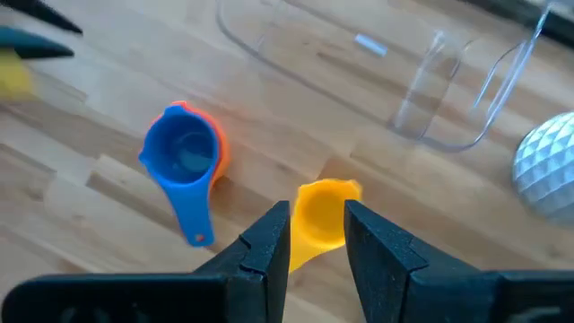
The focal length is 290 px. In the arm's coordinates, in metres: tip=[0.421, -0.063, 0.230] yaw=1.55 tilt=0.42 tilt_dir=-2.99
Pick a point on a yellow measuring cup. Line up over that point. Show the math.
Yellow measuring cup: pixel (317, 231)
Where the gripper would land: (317, 190)
Offset right in the picture: about 0.000 m
Offset up in the picture: about -0.047 m
Picture right, in the arm's axes = (cos(yaw), sin(yaw)) = (cos(1.55), sin(1.55)) = (0.021, 1.000)
Picture up, in the arm's axes = (-sin(yaw), cos(yaw)) = (-1.000, 0.021)
Move = offset right * picture right + offset up * picture up = 0.000 * (0.021, 1.000) + (-0.047) * (-1.000, 0.021) = (0.047, -0.001) m
Target = tip + move = (0.421, -0.063) + (0.047, -0.001) = (0.468, -0.064) m
Distance to move = sqrt(0.047^2 + (-0.001)^2) = 0.047 m
Lined up already (within 0.02 m)? 0.047 >= 0.02, so no
